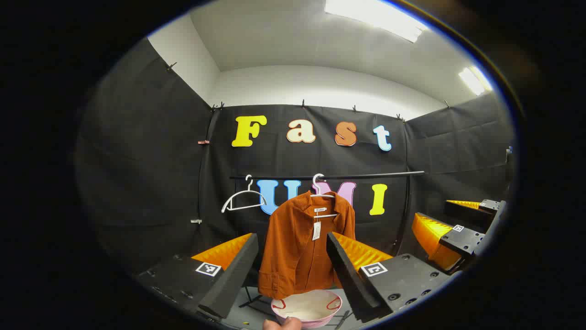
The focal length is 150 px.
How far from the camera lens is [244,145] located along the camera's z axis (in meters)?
1.15

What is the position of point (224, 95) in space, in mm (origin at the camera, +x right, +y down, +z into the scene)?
(-998, -1232, 1739)

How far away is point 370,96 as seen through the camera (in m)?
1.60

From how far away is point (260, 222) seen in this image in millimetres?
1056

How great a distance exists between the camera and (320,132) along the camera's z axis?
45.89 inches

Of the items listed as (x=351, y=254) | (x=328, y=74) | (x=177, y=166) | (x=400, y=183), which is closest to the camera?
(x=351, y=254)

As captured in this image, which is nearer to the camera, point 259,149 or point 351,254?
point 351,254

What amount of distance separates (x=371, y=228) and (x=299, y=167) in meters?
0.87

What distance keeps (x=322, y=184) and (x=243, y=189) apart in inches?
23.91

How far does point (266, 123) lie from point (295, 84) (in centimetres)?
109.2

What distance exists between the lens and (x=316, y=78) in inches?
69.02

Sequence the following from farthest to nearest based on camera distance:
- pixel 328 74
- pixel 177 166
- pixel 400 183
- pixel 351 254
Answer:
pixel 328 74 → pixel 400 183 → pixel 177 166 → pixel 351 254

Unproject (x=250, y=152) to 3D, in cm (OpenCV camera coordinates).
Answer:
(-34.1, -15.0, 114.6)

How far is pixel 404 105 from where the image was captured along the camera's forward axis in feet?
5.05

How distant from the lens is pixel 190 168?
0.97 metres

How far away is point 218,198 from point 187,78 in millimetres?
1756

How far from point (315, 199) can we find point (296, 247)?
0.24 meters

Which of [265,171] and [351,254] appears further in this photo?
[265,171]

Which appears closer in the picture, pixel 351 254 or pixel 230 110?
pixel 351 254

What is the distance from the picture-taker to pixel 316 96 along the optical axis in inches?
67.22

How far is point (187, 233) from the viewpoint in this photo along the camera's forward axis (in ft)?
2.71

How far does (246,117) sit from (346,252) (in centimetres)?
134.2

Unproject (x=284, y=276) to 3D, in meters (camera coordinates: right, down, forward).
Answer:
(-0.031, 0.525, 0.466)
